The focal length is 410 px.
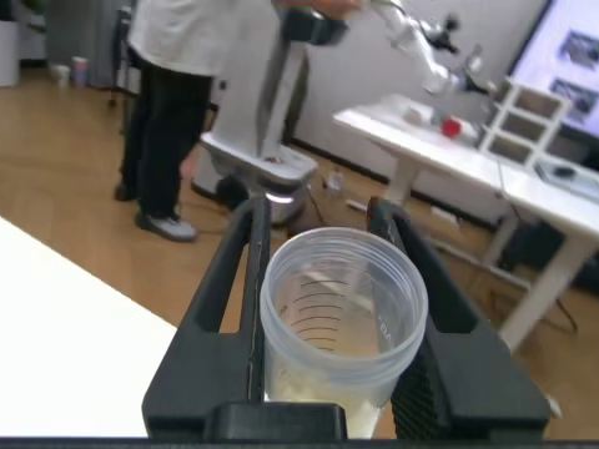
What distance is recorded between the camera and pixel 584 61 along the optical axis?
2184 millimetres

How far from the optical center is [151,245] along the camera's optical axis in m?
1.647

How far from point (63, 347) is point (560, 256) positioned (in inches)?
57.40

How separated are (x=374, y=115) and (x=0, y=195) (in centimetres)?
157.1

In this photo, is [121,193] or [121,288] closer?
[121,288]

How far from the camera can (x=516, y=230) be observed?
2466 mm

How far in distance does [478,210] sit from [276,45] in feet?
6.669

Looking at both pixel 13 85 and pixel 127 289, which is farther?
pixel 13 85

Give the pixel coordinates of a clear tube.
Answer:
(328, 318)

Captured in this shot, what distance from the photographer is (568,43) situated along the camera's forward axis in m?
2.181

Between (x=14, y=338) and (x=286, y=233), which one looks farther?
(x=286, y=233)

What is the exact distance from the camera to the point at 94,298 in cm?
40.1

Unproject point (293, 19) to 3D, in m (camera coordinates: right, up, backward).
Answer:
(-0.024, 0.865, -1.710)

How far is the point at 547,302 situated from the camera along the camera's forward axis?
1.387 metres

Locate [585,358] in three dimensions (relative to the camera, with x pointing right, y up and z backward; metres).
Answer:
(1.340, -0.628, -1.909)

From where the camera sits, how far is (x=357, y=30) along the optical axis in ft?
9.500

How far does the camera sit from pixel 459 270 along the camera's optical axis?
229.5cm

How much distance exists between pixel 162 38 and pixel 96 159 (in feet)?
3.603
